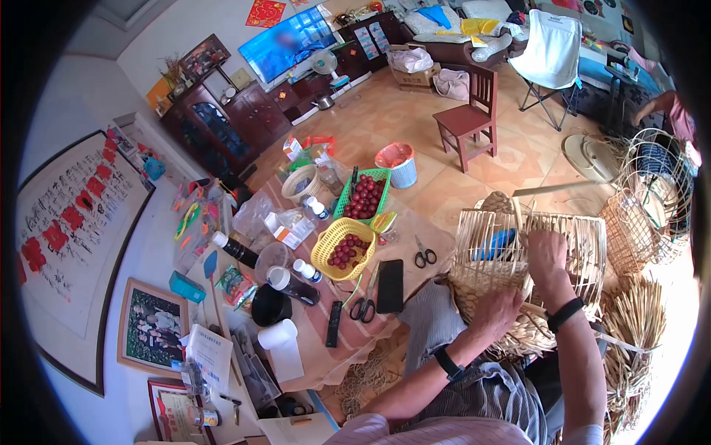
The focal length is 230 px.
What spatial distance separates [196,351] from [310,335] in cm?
48.7

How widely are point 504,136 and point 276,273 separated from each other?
148.2 centimetres

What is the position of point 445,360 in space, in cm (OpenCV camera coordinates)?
(15.1, 23.6, 33.4)

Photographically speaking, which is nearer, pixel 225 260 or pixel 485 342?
pixel 485 342

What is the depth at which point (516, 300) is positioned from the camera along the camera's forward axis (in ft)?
1.14

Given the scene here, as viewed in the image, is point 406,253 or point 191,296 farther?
point 191,296

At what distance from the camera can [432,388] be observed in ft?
1.03

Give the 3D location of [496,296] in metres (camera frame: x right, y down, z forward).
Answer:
(0.259, 0.132, 0.364)

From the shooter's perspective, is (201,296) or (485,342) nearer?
(485,342)

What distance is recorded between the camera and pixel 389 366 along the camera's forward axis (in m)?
0.88

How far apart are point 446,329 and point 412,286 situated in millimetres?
164

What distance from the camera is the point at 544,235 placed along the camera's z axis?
12.72 inches

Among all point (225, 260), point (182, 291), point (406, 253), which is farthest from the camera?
point (225, 260)

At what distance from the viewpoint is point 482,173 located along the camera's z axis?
122.0 centimetres

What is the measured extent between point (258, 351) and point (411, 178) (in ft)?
4.10

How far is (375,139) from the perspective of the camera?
1.83 metres

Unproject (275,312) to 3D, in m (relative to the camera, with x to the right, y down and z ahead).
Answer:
(-0.332, 0.330, 0.796)

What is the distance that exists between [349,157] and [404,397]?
5.921ft

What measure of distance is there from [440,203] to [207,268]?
129.8 centimetres

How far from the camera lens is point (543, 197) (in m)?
0.93

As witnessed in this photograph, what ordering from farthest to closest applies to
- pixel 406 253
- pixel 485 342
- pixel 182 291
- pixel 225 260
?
pixel 225 260, pixel 182 291, pixel 406 253, pixel 485 342

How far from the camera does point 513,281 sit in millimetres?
401

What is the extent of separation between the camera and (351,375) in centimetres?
90.9
